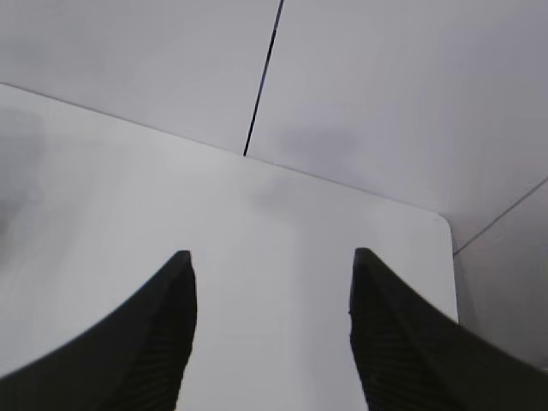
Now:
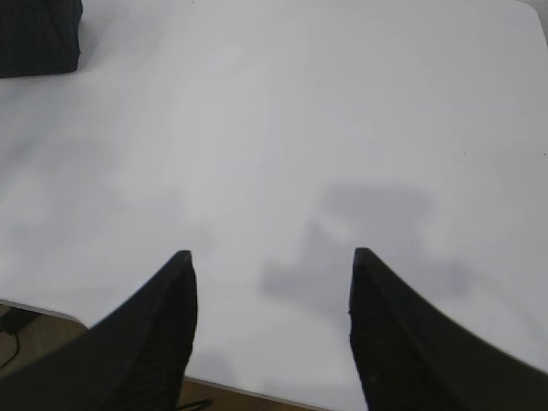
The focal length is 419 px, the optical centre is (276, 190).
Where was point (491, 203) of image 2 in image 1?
out of view
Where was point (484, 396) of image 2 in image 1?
on the gripper
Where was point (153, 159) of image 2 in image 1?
out of view
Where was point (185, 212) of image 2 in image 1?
out of view
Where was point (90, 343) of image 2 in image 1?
on the gripper
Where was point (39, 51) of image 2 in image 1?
out of view
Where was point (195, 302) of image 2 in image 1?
on the gripper
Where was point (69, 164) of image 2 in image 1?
out of view
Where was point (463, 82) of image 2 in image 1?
hidden
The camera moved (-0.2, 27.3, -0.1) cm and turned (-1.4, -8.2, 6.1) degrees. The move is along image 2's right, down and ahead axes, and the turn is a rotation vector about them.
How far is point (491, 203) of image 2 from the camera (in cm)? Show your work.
Match in image 1: out of view, so can't triangulate
Depth by eye ≈ 40.2 cm
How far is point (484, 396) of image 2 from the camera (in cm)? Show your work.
Match in image 1: it moves with the camera, so can't triangulate
Depth by eye ≈ 5.8 cm
